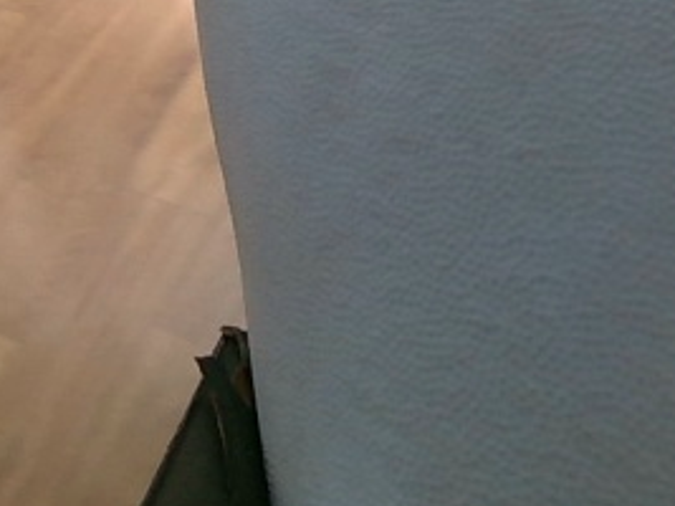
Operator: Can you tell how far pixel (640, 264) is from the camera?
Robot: ~7.2 centimeters
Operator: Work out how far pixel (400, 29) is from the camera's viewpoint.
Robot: ~7.5 centimeters
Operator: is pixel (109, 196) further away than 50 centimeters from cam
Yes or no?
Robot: Yes
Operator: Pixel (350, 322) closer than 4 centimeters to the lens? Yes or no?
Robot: No
